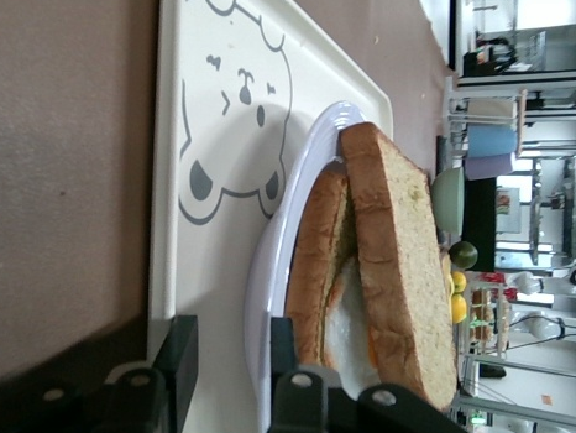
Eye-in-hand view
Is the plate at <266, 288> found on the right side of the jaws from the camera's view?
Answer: Yep
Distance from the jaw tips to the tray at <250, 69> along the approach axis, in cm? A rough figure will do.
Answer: 7 cm
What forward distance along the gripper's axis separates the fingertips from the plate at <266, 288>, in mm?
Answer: 22 mm
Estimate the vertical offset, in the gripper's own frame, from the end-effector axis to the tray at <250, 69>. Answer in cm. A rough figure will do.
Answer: Up: 11 cm
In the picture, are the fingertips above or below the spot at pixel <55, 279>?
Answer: Below
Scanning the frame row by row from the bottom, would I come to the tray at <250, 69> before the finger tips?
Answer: Nope
